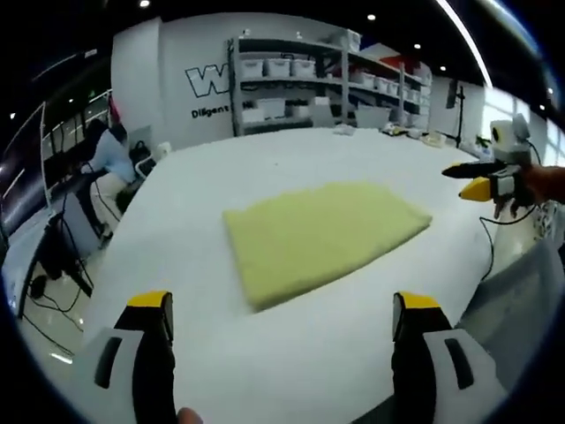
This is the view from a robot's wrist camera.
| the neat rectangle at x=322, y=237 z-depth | 290 millimeters |
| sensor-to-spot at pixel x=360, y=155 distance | 676 millimeters |
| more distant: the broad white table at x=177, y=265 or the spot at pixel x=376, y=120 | The spot at pixel x=376, y=120 |
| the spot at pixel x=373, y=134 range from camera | 1122 millimeters |
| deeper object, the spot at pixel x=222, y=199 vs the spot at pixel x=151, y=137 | The spot at pixel x=151, y=137 |
